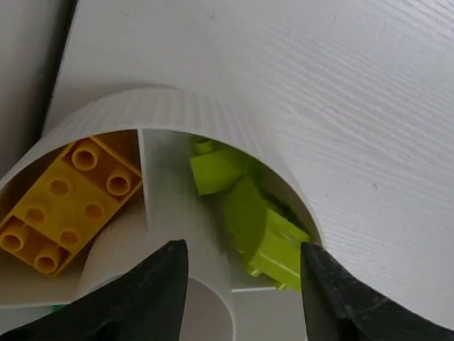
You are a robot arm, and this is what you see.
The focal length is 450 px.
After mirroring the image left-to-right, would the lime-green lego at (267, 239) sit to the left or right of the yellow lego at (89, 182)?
Left.
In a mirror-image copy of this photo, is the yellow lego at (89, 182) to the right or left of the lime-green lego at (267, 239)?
Right.
